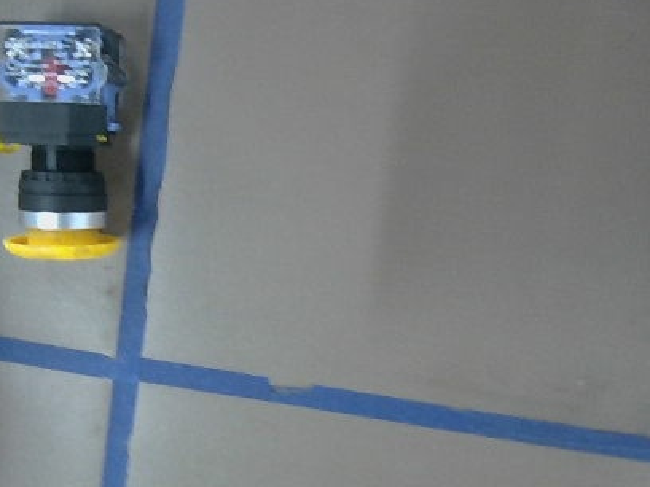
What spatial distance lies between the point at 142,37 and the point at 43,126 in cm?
5.0

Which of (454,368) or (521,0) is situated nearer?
(521,0)

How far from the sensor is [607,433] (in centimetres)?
28.2

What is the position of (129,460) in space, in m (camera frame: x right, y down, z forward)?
(-0.077, 0.086, 0.283)

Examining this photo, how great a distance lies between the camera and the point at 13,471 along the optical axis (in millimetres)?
284

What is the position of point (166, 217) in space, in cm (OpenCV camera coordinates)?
(-5.7, -1.0, 26.4)

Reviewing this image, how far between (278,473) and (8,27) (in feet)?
0.61

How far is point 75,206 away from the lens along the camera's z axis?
0.23 metres

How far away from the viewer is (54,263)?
26.7 centimetres

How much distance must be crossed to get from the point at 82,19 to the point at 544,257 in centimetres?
18.0

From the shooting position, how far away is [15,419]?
279mm

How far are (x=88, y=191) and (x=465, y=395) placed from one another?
15.4 centimetres

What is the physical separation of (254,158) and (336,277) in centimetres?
5.2

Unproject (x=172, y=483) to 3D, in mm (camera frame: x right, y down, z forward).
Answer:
(-60, 95, 285)

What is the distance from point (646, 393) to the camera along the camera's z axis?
27.9 cm

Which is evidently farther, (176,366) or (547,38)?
(176,366)

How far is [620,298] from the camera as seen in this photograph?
27.1 centimetres

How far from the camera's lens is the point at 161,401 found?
278 millimetres

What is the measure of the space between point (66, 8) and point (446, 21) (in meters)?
0.13

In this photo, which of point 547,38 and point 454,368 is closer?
point 547,38

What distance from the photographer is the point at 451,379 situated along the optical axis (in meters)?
0.28
